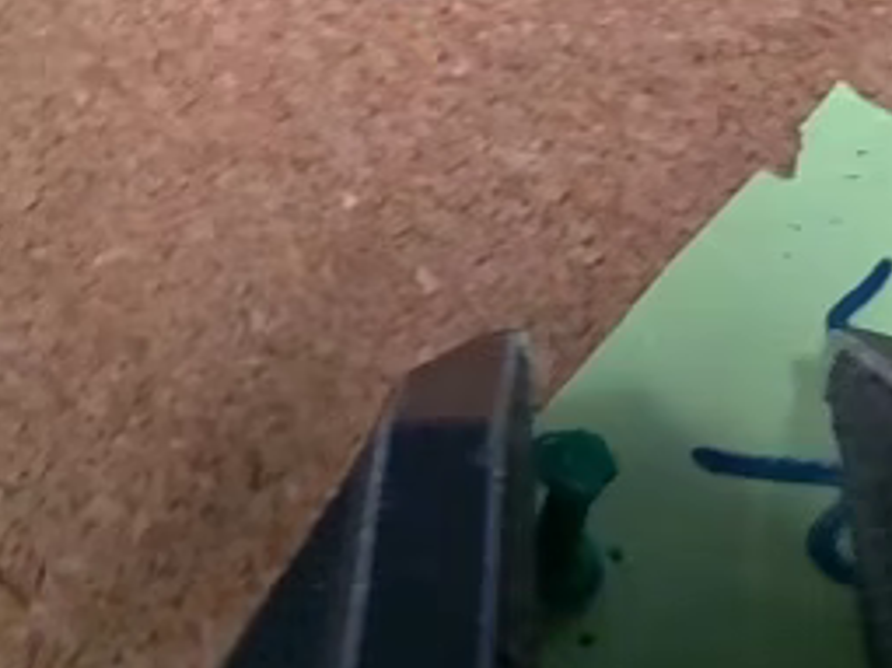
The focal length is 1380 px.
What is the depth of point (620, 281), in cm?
12.0
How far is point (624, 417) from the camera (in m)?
0.111
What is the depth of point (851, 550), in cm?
10.2
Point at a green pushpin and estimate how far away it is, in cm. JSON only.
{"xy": [575, 463], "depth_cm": 10.2}
